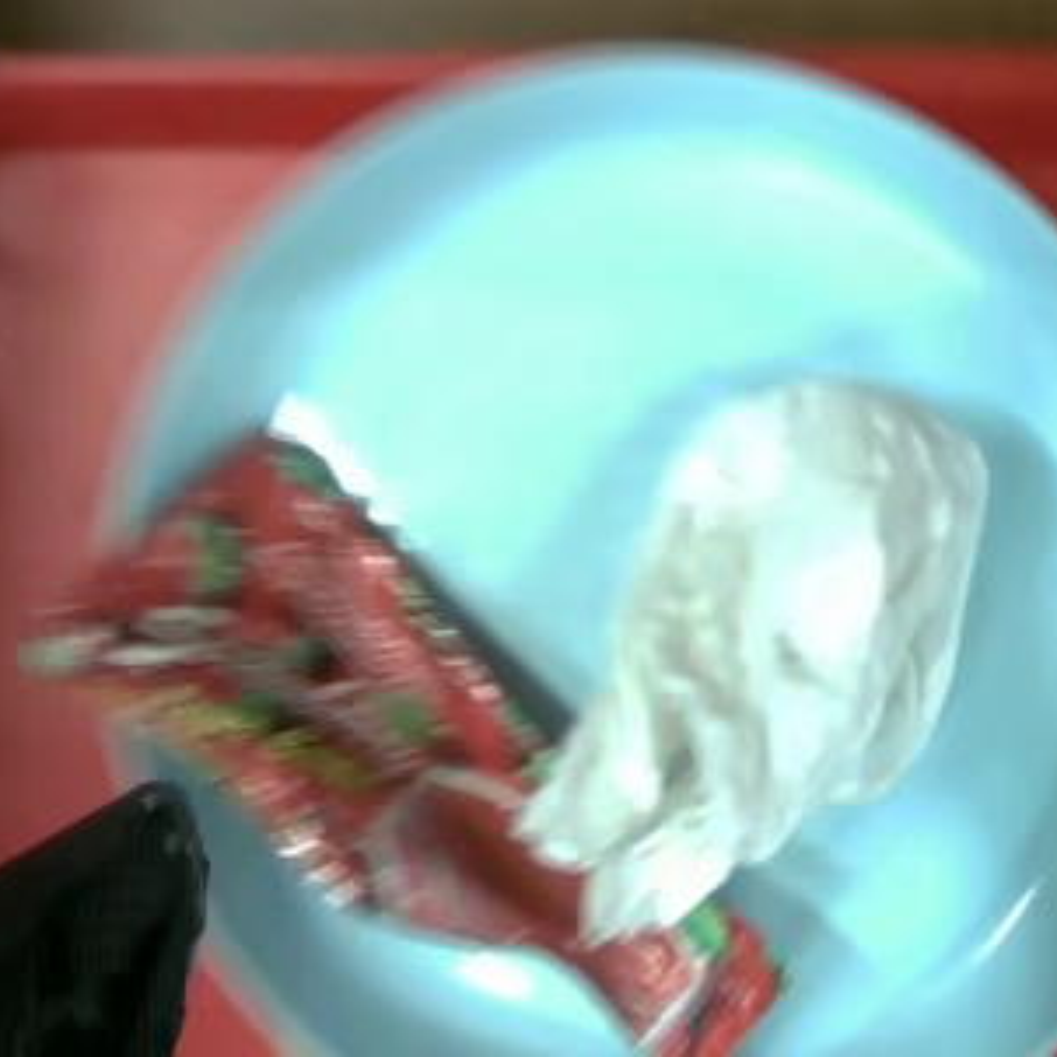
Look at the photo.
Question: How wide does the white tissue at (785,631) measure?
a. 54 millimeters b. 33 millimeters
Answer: a.

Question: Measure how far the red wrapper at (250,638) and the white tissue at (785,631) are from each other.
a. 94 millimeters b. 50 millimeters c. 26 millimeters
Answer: a.

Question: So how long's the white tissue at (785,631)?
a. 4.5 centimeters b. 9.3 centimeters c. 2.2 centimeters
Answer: b.

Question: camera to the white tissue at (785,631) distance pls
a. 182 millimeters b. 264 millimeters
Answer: a.

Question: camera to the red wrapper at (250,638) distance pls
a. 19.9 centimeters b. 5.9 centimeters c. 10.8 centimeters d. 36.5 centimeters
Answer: a.

